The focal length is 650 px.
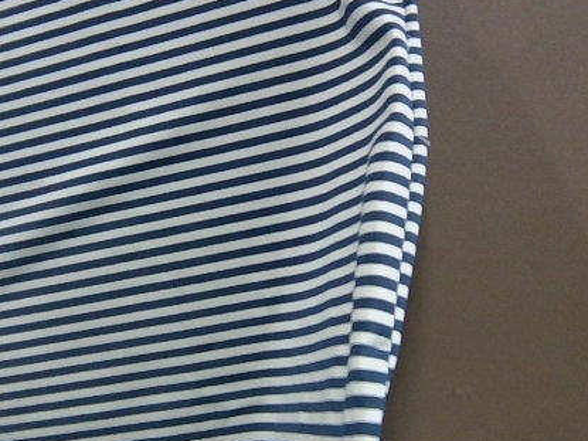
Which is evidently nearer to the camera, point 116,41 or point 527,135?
point 527,135

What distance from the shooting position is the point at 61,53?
24.7 centimetres

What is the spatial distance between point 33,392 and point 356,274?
0.136 meters

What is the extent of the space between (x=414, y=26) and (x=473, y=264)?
0.083m

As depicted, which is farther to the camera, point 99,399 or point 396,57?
point 99,399

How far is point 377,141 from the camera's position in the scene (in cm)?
21.3

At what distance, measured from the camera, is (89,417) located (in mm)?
243

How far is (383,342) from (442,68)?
0.097m

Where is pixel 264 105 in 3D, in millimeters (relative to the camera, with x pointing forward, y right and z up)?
(233, -11, 41)

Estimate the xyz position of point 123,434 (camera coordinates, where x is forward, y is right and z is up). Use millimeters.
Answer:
(239, -62, -78)

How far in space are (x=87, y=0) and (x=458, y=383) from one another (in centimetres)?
19.4

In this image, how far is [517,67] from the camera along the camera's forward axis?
0.723 feet

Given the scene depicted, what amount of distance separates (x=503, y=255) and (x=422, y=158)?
4.4 centimetres

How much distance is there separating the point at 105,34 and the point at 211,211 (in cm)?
7.8

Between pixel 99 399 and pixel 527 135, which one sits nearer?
pixel 527 135

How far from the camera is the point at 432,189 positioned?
0.226 meters

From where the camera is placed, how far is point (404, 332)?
229 millimetres

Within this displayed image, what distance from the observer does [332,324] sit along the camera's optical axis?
218 mm

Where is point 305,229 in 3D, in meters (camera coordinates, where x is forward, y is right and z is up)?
(0.230, 0.004, -0.003)

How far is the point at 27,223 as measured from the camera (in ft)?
0.808

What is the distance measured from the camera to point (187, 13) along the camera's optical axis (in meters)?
0.240
